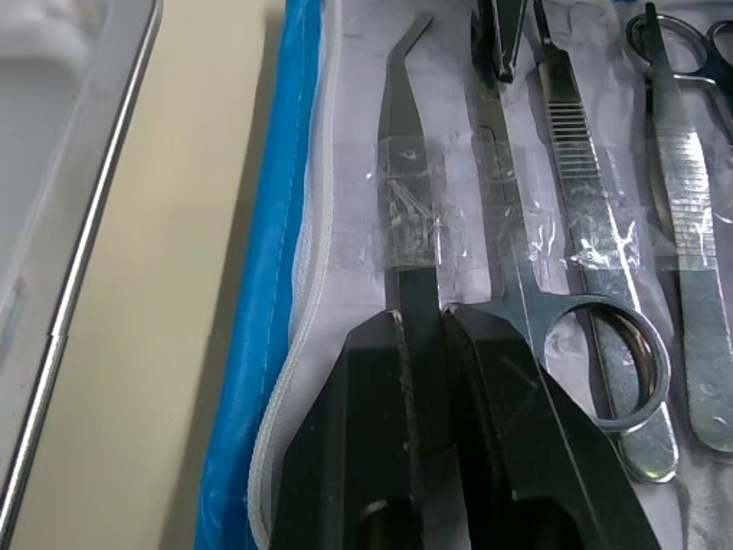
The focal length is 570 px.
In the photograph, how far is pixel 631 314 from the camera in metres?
0.103

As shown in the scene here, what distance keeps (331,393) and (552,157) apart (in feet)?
0.269

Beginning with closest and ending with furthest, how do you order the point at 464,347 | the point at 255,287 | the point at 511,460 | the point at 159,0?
the point at 511,460, the point at 464,347, the point at 255,287, the point at 159,0

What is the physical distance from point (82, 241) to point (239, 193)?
3.9cm

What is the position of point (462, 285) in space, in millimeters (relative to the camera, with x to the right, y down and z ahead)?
(19, 2, 109)

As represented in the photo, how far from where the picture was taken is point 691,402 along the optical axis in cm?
9.9

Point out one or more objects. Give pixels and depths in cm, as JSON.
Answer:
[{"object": "dark bent tweezers", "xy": [406, 167], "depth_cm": 12.2}]

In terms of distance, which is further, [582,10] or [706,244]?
[582,10]

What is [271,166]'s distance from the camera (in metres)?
0.123

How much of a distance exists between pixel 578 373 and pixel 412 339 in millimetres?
31

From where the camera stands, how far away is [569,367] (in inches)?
4.02

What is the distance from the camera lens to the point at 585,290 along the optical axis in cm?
10.8

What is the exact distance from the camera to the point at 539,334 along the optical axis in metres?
0.104

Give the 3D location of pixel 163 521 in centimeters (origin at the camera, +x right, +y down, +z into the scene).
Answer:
(-3.5, 4.2, 9.7)

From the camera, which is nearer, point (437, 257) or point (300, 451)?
point (300, 451)

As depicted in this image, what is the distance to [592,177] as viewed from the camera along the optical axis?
123 millimetres

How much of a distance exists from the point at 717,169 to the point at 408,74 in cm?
7.5

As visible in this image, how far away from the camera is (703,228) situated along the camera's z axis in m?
0.116
